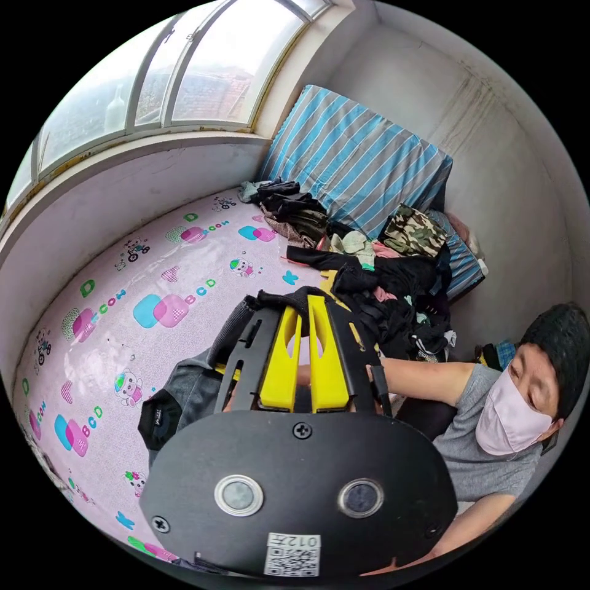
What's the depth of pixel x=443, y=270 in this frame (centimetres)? 107.0 centimetres
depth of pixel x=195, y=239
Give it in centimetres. 83.8 centimetres
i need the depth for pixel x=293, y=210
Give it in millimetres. 1113 millimetres
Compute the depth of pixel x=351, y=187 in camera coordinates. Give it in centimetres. 122.4 centimetres
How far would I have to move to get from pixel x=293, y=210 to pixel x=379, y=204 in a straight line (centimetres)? 74.8 centimetres
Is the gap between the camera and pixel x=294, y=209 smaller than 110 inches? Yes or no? Yes
